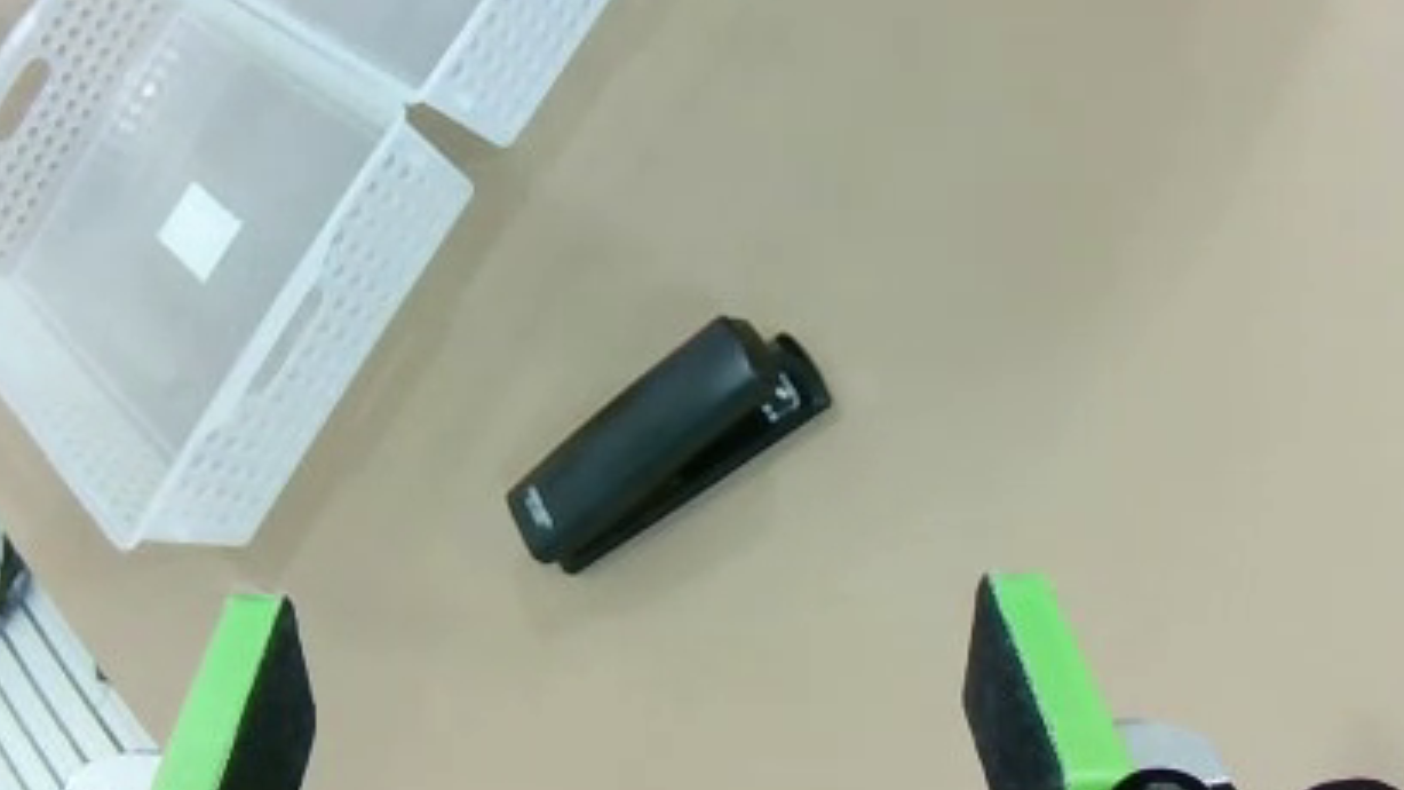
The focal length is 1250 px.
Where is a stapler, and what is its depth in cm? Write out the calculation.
Position in the image: (667, 441)
Edges: (519, 532), (799, 345)
Span in the image = sqrt((799 - 519)**2 + (532 - 345)**2) = 337 px
Real span ~ 12.1 cm
Depth = focal length * real span / span in the image = 1250 * 12.1 / 337 = 44.9 cm
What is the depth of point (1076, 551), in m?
0.39
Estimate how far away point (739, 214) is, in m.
0.48
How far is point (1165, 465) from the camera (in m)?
0.38
